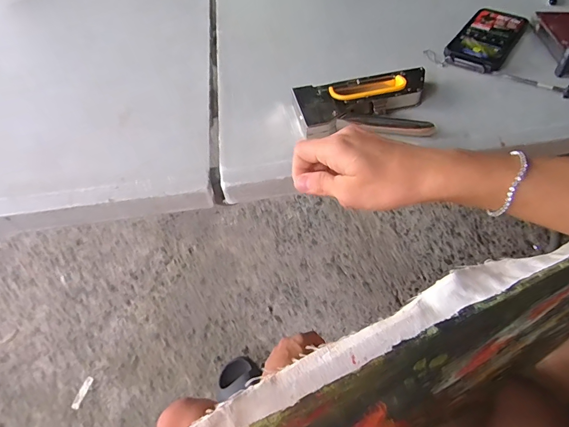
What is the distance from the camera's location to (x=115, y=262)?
1231 millimetres

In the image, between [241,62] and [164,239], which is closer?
[241,62]

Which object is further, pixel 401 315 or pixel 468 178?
pixel 468 178

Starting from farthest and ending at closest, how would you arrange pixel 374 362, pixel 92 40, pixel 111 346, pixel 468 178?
pixel 111 346, pixel 92 40, pixel 468 178, pixel 374 362

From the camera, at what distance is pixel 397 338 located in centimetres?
20.8

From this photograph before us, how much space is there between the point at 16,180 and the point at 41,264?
99.3 cm

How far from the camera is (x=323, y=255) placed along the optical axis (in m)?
1.166

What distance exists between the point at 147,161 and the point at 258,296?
0.748 meters

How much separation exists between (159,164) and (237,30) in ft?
0.989

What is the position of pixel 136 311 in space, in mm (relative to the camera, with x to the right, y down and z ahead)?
(-428, 286, 1121)

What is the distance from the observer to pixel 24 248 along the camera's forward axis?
129.0 cm

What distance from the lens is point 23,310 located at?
116.4cm

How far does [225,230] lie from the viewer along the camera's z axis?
4.142 feet

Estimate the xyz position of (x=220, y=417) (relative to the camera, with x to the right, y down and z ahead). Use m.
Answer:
(-0.031, 0.100, 0.185)

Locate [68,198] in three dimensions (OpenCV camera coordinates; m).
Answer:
(-0.218, -0.016, 0.397)

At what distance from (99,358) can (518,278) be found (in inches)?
43.37

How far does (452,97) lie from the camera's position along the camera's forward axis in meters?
0.435

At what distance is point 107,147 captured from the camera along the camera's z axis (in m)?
0.446

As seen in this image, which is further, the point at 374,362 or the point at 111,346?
the point at 111,346

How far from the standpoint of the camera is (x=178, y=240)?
1261 millimetres

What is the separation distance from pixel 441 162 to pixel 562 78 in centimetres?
34.3

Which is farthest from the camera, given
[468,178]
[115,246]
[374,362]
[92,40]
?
[115,246]

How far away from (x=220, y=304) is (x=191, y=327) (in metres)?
0.097
